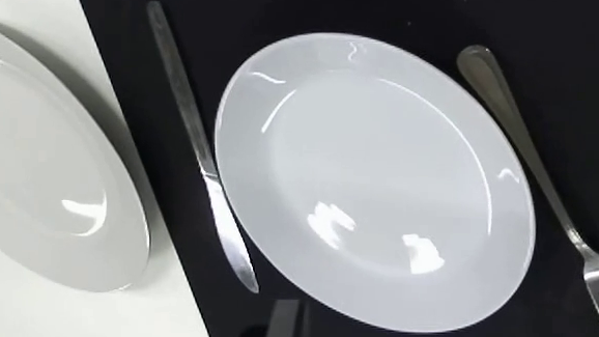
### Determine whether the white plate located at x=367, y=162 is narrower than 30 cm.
yes

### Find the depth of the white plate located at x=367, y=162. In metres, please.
around 0.392 m

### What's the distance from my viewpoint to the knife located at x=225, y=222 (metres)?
around 0.485 m

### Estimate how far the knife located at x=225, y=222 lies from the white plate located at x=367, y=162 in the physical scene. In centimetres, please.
around 13.7 cm

